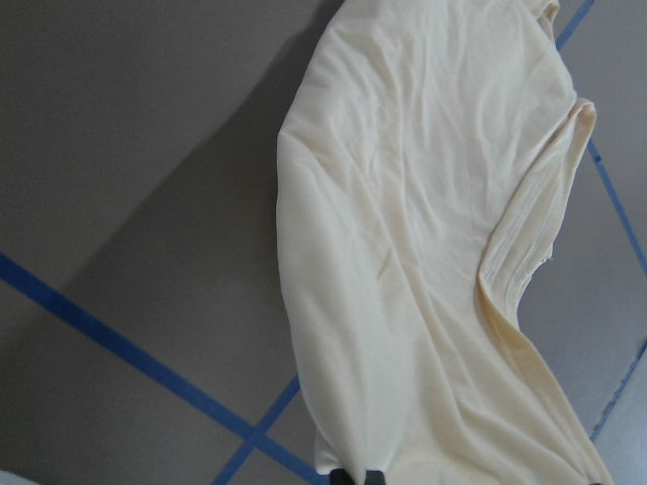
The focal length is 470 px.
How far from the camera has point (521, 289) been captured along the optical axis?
430mm

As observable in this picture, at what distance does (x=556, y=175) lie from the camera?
17.03 inches

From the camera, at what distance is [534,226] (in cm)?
42.3

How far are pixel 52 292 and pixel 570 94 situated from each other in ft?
1.461

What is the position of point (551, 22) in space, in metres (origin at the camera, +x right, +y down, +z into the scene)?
(0.197, -0.193, 0.405)

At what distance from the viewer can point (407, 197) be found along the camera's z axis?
32.6 centimetres

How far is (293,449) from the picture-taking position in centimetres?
33.2

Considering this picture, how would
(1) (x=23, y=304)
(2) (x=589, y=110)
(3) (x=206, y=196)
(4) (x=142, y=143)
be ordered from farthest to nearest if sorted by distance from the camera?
(2) (x=589, y=110) → (3) (x=206, y=196) → (4) (x=142, y=143) → (1) (x=23, y=304)

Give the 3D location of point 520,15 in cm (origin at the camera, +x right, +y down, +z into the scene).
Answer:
(16.0, -18.8, 38.3)

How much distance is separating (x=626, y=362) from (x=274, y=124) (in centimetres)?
53.7

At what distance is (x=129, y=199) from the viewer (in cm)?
26.1

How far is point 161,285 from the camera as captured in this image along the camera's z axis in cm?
27.4

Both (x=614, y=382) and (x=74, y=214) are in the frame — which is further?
(x=614, y=382)

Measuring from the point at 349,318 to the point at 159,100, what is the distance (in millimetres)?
164

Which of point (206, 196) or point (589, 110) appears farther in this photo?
point (589, 110)

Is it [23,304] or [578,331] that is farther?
[578,331]

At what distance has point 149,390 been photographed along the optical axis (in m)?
0.276

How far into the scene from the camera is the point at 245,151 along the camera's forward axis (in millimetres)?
290

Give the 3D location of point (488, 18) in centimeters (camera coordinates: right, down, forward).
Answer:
(12.8, -17.6, 36.4)

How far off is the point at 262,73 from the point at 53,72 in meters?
0.113

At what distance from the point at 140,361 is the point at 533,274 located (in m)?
0.359

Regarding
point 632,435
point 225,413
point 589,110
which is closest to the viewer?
point 225,413

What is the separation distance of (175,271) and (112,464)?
0.116 meters
